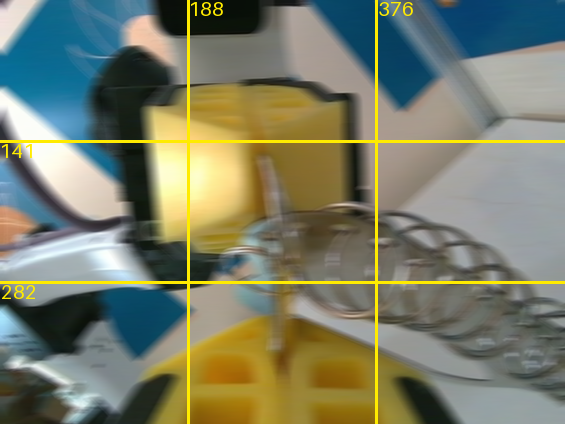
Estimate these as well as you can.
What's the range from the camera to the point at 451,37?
~63.8 centimeters

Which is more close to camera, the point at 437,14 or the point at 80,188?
the point at 437,14

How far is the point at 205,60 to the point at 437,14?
~65.0 centimeters

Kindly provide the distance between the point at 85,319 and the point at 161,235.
~38.9 centimeters

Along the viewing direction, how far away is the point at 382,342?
~48.9 centimeters

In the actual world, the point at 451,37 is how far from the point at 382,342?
~55.7 centimeters

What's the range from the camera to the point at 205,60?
~13.4 centimeters

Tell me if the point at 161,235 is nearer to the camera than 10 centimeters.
yes

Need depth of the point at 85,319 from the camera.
~39.7 centimeters

